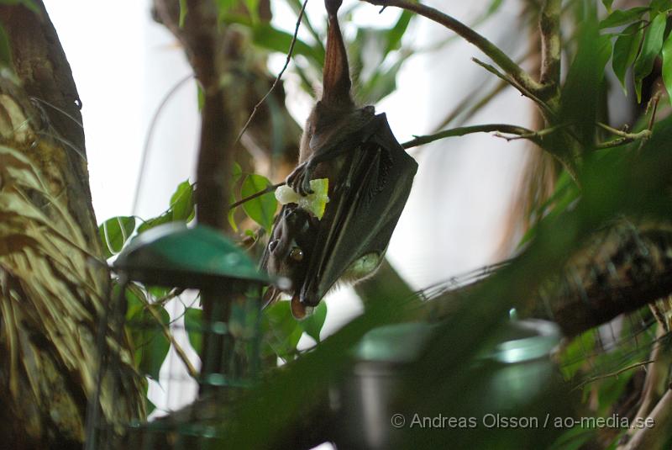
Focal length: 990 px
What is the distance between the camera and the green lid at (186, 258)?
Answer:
The distance between the camera and the green lid at (186, 258) comes out to 37.5 inches.
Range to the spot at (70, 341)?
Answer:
The z-distance from the camera to the spot at (70, 341) is 46.3 inches.
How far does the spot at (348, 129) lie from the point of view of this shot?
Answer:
In camera coordinates, the spot at (348, 129) has a depth of 54.6 inches.
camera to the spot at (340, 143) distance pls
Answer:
The spot at (340, 143) sits 54.2 inches from the camera.
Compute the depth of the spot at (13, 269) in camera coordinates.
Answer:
The estimated depth of the spot at (13, 269) from the camera is 46.0 inches.
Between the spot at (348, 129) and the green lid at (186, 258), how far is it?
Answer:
Measured in 3D, the distance from the green lid at (186, 258) to the spot at (348, 129) is 19.3 inches.
